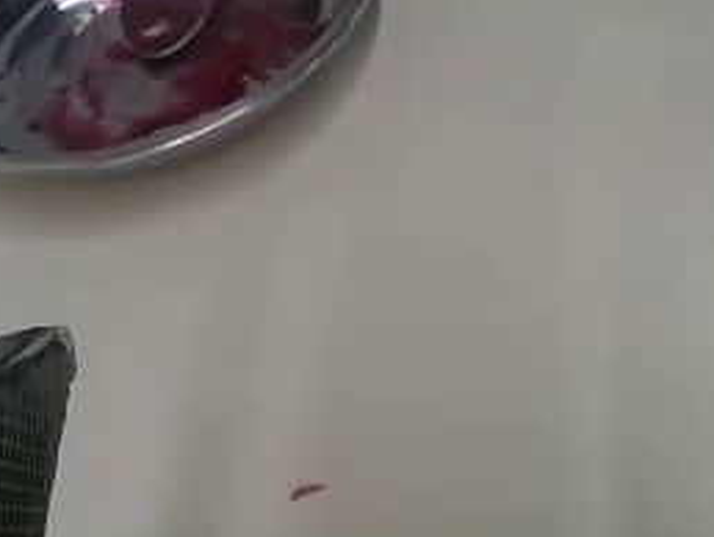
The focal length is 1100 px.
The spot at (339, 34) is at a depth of 0.273 meters.
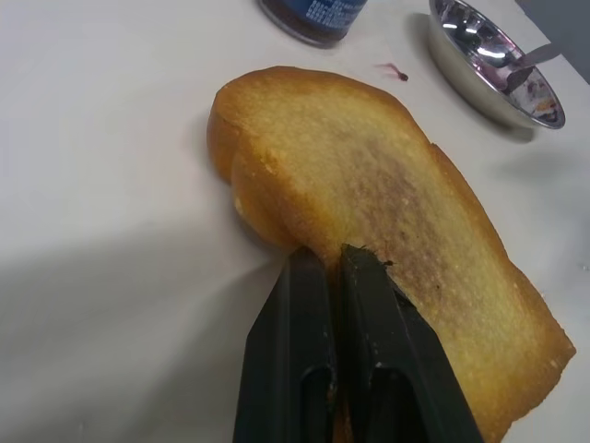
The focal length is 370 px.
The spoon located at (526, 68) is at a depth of 0.316 meters.
